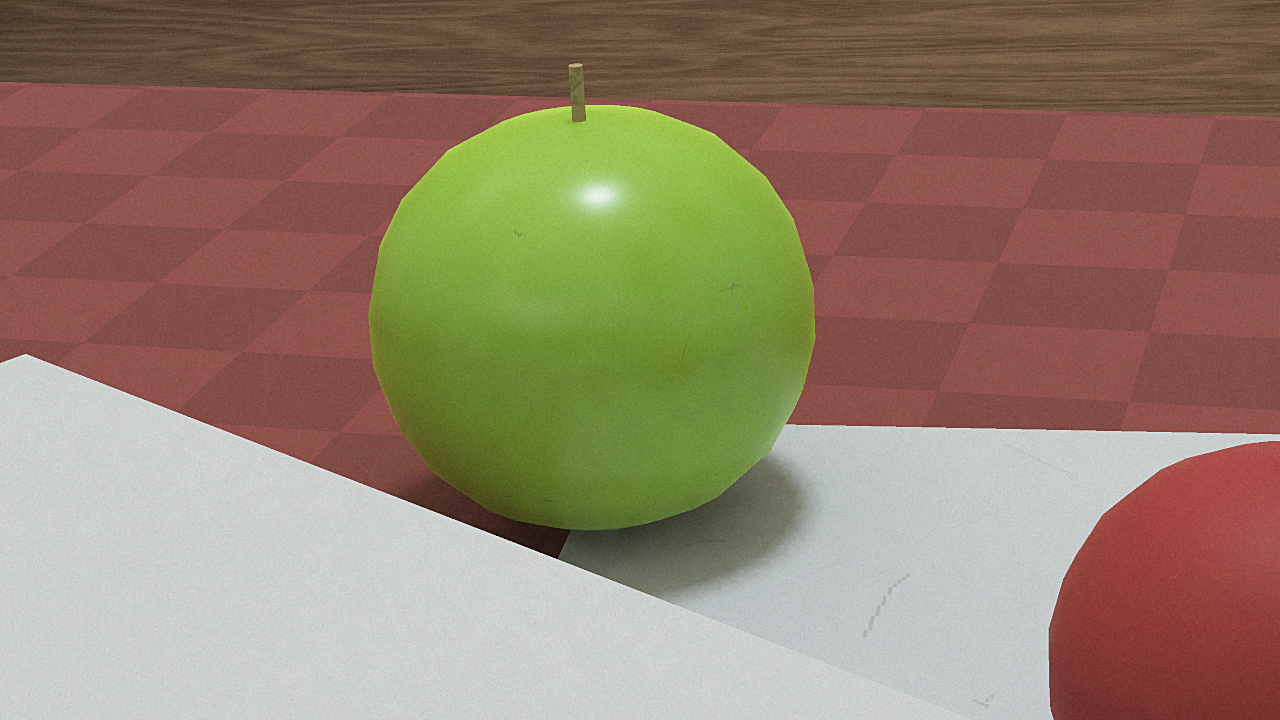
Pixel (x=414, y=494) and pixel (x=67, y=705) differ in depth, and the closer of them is pixel (x=67, y=705).
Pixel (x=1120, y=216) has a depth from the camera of 66 centimetres.
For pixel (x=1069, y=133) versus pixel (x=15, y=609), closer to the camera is pixel (x=15, y=609).
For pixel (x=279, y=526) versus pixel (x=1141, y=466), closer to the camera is pixel (x=279, y=526).
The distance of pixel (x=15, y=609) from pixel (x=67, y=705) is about 3 centimetres.
